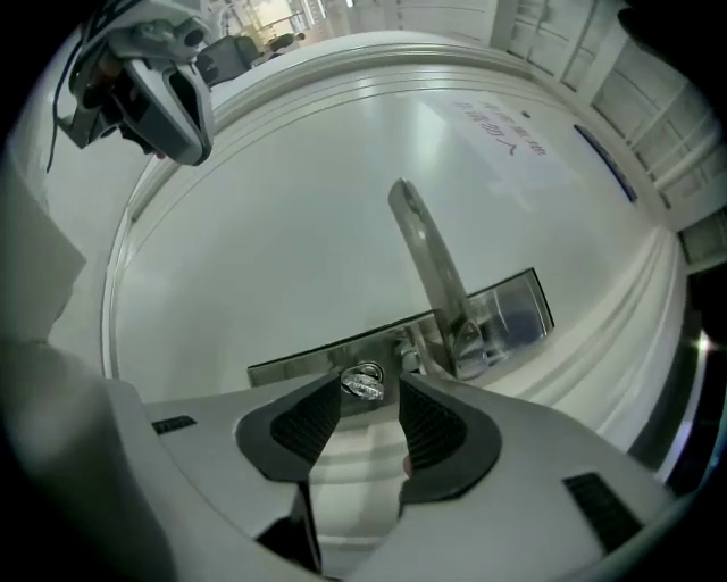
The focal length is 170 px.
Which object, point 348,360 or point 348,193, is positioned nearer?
point 348,360

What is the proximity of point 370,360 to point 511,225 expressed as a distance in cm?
21.3

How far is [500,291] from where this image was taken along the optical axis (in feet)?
0.46

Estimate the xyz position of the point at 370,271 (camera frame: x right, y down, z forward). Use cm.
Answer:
(0.7, -1.8, 16.6)

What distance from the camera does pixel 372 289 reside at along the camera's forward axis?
6.40 inches

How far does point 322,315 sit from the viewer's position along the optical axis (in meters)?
0.16

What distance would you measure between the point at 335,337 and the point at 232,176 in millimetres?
352

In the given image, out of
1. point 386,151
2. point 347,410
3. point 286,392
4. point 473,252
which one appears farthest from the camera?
point 386,151

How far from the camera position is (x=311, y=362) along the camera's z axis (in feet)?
0.49

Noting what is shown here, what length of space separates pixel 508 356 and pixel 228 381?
0.30 metres

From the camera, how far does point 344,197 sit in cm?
19.0

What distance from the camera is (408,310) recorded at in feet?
0.50

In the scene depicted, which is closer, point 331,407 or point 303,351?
point 331,407

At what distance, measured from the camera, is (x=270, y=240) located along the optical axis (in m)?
0.19

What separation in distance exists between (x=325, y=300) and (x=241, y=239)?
0.514ft

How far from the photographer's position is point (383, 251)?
0.17 metres

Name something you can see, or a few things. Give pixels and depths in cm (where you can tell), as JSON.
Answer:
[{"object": "steel lock plate", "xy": [331, 356], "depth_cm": 14.9}, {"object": "small silver key", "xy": [364, 383]}, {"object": "lever handle", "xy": [431, 256], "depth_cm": 9.3}]

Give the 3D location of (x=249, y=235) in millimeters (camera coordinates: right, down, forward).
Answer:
(-155, -72, 200)
